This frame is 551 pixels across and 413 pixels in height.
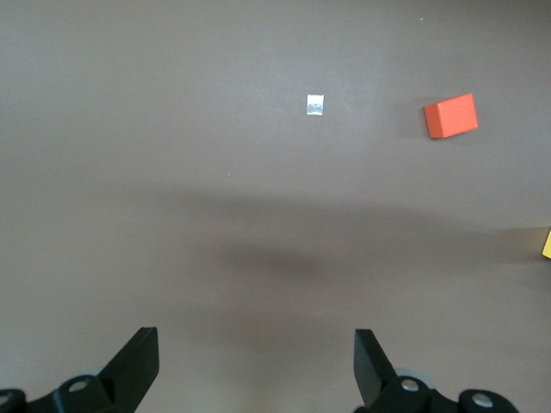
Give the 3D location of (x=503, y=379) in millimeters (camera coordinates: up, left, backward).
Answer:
(-308, -410, -603)

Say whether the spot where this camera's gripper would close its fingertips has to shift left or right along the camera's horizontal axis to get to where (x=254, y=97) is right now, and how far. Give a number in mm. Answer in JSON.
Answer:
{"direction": "left", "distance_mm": 26}

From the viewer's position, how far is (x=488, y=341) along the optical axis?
1.930 feet

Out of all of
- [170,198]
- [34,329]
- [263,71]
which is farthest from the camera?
[34,329]

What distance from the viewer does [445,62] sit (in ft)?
1.63

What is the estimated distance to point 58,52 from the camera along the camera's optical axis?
1.671 ft

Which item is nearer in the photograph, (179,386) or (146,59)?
(146,59)

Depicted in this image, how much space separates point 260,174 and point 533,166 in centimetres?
43.3

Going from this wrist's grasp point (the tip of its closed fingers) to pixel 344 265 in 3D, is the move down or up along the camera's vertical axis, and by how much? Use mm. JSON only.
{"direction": "down", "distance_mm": 32}

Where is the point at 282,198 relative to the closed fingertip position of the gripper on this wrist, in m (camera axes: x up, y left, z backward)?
(0.082, -0.018, -0.382)

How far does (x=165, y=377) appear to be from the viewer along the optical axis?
62.4cm

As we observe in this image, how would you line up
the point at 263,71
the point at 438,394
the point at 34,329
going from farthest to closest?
the point at 34,329
the point at 263,71
the point at 438,394

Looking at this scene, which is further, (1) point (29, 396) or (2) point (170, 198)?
(1) point (29, 396)

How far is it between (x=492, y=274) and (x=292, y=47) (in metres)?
0.49

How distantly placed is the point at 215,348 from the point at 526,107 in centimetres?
65.1

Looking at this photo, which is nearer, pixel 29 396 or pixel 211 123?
pixel 211 123

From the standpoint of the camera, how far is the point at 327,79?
50.6 cm

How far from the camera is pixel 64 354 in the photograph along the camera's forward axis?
2.035 ft

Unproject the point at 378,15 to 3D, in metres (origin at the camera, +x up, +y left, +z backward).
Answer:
(0.287, -0.147, -0.486)

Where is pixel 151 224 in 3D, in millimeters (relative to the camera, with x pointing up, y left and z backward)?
(-25, 215, -562)

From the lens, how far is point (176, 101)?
1.703 feet

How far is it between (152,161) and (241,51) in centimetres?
22.2

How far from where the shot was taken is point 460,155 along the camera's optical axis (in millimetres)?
524

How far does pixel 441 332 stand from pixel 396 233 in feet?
0.67

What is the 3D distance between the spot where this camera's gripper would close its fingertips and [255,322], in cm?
45.2

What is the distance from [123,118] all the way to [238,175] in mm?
203

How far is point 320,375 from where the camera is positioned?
0.61m
